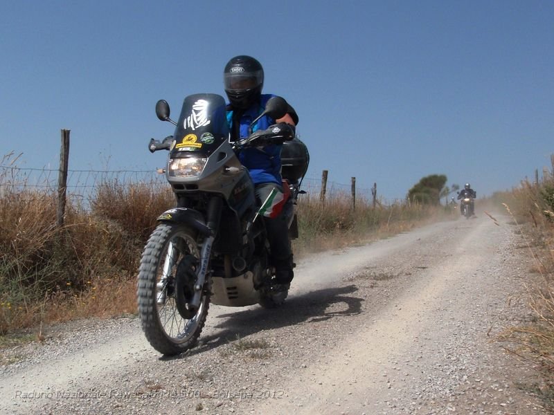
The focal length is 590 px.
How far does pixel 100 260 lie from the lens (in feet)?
23.7

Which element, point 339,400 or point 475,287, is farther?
point 475,287

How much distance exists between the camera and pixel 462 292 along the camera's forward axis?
18.9ft

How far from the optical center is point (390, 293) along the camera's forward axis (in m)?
5.95

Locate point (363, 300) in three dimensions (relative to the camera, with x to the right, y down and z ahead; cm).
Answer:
(84, 90, 572)

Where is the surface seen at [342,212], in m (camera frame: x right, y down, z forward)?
(1.66, 0.13, 14.99)

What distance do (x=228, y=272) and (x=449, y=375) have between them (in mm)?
1842

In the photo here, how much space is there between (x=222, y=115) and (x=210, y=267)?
1.14m

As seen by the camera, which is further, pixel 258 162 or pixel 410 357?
pixel 258 162

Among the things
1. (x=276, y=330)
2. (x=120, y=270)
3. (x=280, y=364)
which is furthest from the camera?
(x=120, y=270)

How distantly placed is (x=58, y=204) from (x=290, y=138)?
3.78 metres

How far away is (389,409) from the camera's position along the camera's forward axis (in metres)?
2.99

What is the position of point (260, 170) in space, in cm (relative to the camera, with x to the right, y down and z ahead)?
(-14, -31, 495)

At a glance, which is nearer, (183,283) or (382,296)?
(183,283)

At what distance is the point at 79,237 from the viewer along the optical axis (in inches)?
285

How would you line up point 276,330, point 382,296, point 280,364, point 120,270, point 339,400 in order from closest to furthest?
point 339,400, point 280,364, point 276,330, point 382,296, point 120,270

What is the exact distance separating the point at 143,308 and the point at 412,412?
176cm

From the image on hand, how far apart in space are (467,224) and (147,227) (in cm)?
1331

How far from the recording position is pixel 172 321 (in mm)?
4230

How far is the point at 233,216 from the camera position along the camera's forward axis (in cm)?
443

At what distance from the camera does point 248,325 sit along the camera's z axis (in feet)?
16.3

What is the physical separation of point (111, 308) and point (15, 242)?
4.79 feet

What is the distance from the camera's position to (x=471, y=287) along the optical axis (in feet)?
19.6
